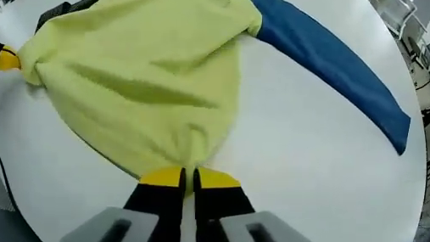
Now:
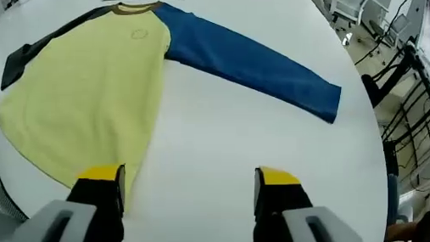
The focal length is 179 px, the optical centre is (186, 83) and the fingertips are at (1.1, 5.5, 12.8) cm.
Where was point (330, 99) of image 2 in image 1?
[400, 126]
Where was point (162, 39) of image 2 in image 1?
[248, 13]
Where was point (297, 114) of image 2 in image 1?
[372, 132]
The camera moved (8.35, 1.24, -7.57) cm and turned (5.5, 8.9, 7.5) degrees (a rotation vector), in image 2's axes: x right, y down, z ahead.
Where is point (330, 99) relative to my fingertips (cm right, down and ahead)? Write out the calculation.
Match in image 1: (400, 126)
Lens distortion: too large to triangulate
Estimated depth: about 22.3 cm
Right of the camera: about 23.4 cm
Down from the camera: about 2.6 cm
Offset = (right, down, depth) - fingertips = (23.4, 2.6, 22.3) - (1.1, 5.5, 12.8) = (22.3, -2.9, 9.5) cm
Would closing now pinch that exact spot? no
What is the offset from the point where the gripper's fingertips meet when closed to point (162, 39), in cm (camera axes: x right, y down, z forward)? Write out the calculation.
Match in image 1: (248, 13)
Lens distortion: too large to triangulate
Estimated depth: about 31.5 cm
Right of the camera: about -4.4 cm
Down from the camera: about -8.1 cm
Offset = (right, down, depth) - fingertips = (-4.4, -8.1, 31.5) - (1.1, 5.5, 12.8) = (-5.5, -13.6, 18.7) cm
Would closing now pinch that exact spot? no
